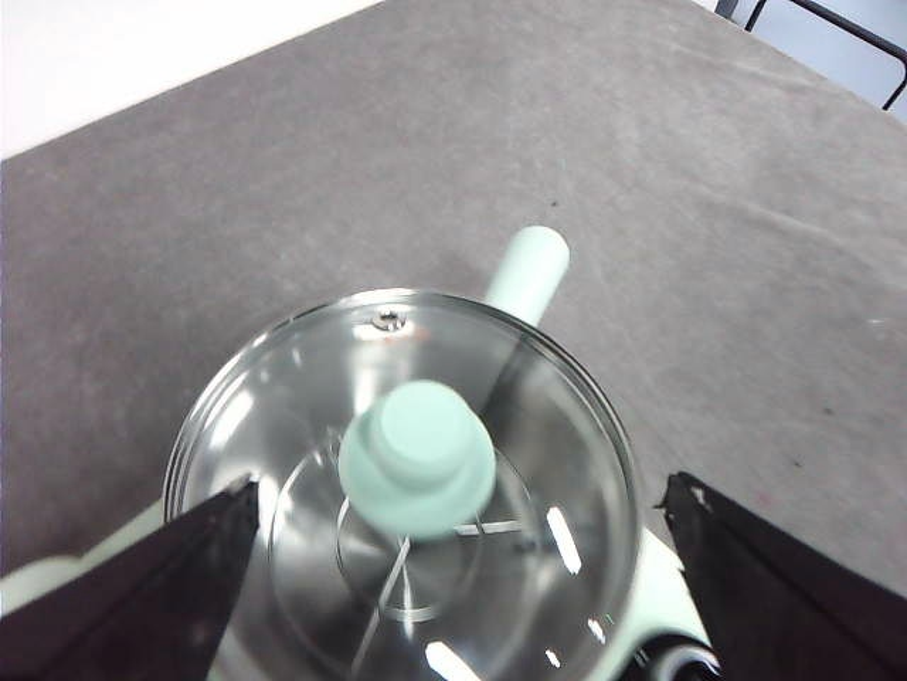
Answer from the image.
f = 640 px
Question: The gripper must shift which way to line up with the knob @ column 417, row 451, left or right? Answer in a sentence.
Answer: In the photo, the knob @ column 417, row 451 is found to the left of the gripper.

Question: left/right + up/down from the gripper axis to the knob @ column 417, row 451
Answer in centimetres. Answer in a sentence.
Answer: To center the knob @ column 417, row 451 on the tool axis, the gripper moves 1.5 cm left and 2.4 cm down.

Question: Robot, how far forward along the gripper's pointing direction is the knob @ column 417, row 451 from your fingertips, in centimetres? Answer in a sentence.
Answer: The axial distance from the jaws to the knob @ column 417, row 451 is 5.7 cm.

